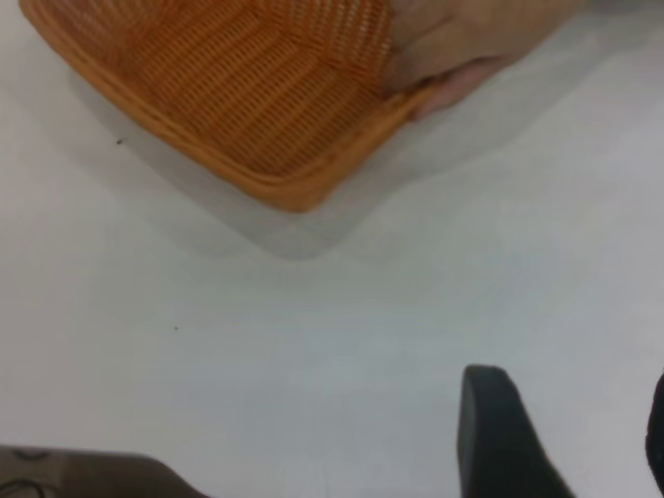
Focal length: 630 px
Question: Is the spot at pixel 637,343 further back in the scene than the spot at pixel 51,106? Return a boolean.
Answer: False

